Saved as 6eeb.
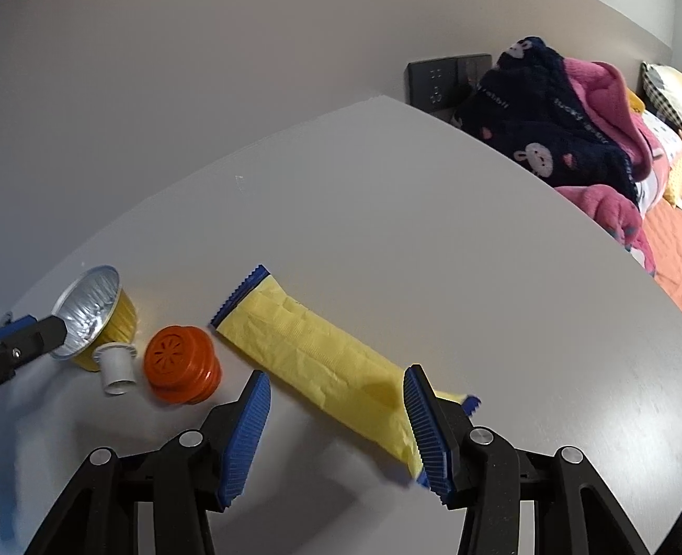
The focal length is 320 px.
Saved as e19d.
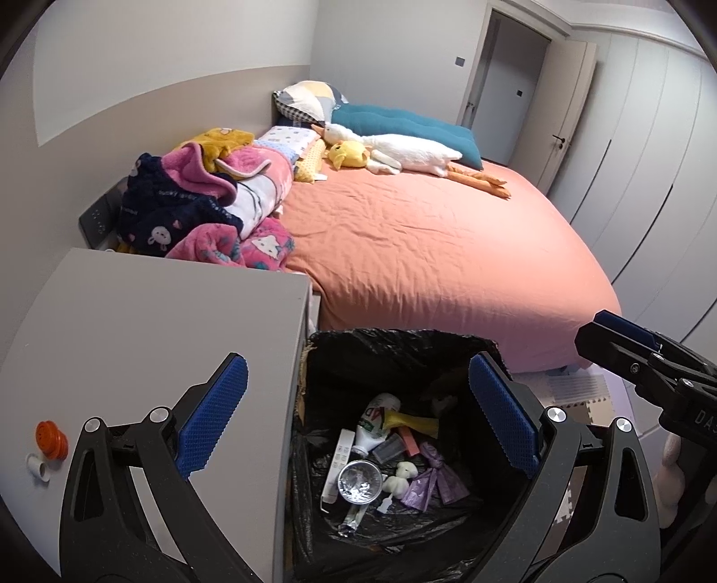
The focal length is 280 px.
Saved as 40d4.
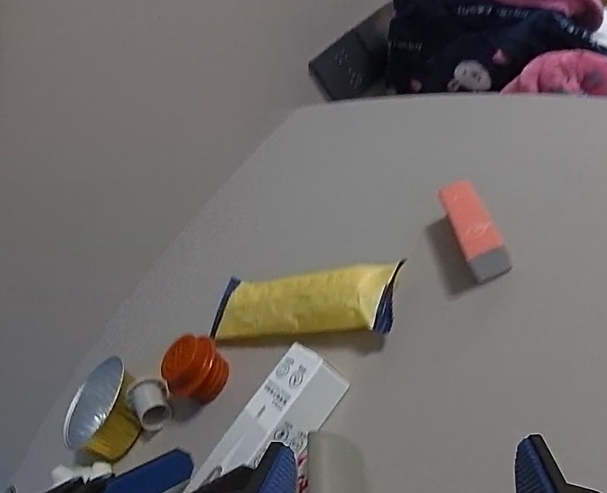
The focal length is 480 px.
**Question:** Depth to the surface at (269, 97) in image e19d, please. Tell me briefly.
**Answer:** 1.254 m, roughly.

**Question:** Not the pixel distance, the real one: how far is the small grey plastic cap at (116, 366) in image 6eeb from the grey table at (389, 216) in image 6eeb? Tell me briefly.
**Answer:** Looks like 0.208 m.

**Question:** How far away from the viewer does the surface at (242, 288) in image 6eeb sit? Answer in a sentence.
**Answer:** That's 0.187 m.

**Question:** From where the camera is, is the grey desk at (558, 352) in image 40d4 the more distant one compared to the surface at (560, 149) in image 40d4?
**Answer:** no

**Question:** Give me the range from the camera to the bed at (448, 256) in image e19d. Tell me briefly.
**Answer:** 0.914 m.

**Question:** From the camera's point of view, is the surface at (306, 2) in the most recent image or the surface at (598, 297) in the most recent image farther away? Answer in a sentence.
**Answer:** I think the surface at (306, 2) in the most recent image.

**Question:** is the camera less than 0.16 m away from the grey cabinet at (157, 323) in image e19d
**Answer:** no

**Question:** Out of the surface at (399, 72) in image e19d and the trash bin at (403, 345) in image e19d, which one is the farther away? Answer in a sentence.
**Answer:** The more distant is the surface at (399, 72) in image e19d.

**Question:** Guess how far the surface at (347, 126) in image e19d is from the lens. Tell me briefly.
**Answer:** Roughly 1.504 m from the viewpoint.

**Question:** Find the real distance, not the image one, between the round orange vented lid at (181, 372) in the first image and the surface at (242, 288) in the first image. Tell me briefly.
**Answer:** Best guess: 0.066 m.

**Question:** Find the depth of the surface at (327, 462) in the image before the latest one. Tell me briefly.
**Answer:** Around 0.425 m.

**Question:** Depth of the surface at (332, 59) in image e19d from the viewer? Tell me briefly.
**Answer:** Maybe 1.934 m.

